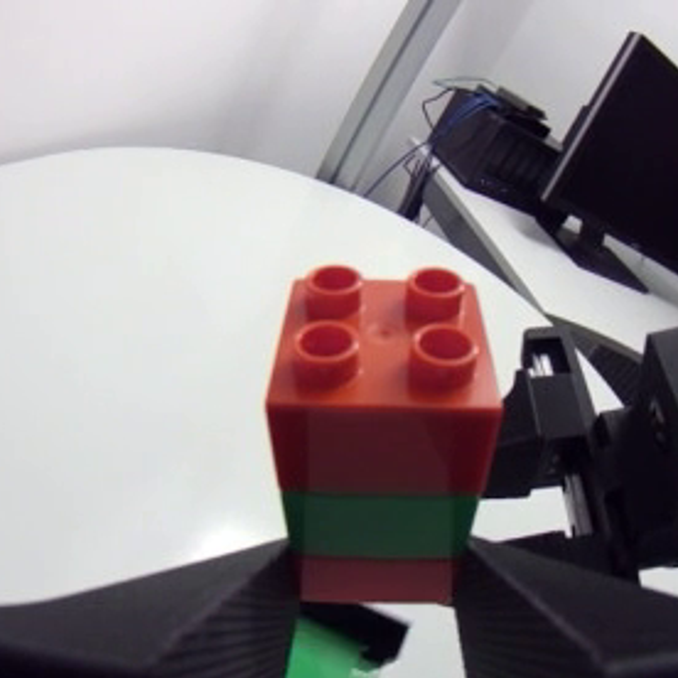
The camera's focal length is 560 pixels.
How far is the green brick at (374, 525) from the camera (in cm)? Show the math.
Physical span ≈ 3.0 cm
Endpoints: (287, 523), (467, 528)
Apparent span = √((467 − 287)² + (528 − 523)²) = 180 px
Distance from the camera = focal length × physical span / apparent span = 560 × 3.0 / 180 = 9.3 cm
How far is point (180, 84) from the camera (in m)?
0.719
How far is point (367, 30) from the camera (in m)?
0.991
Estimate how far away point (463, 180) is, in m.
1.260
